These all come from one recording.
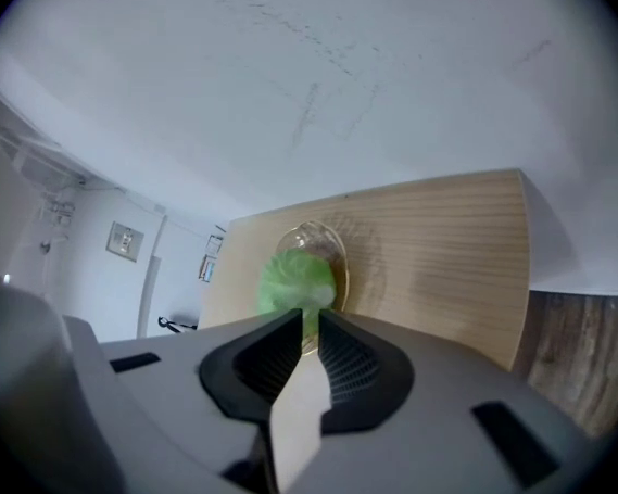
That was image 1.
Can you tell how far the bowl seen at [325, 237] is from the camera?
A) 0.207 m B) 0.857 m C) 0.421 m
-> A
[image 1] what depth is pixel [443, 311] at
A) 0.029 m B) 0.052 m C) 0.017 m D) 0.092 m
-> D
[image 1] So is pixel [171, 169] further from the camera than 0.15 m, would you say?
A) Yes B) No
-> A
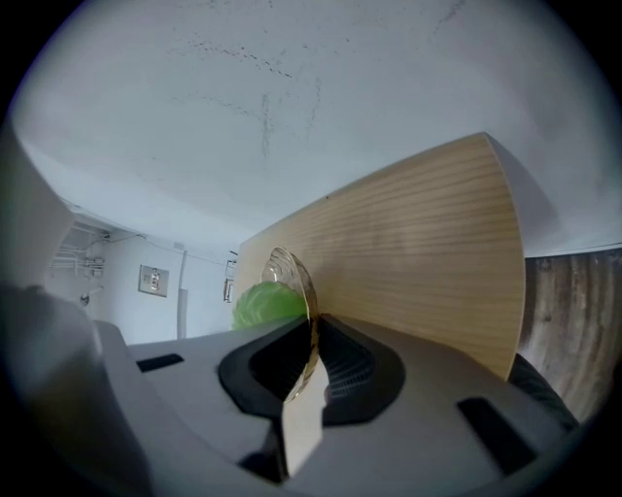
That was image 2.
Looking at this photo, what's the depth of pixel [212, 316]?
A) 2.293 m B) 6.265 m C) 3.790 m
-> A
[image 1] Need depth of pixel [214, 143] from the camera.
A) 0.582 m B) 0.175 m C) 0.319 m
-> B
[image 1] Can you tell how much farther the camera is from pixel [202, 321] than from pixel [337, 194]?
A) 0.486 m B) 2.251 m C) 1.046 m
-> A
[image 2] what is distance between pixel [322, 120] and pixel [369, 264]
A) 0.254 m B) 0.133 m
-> B
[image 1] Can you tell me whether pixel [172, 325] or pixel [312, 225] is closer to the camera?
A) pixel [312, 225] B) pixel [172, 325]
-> A
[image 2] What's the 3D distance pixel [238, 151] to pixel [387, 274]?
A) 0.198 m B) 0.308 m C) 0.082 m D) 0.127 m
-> A
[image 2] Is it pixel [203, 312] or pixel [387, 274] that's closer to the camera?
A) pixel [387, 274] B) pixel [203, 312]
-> A
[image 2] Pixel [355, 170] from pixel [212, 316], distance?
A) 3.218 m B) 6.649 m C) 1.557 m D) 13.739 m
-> A
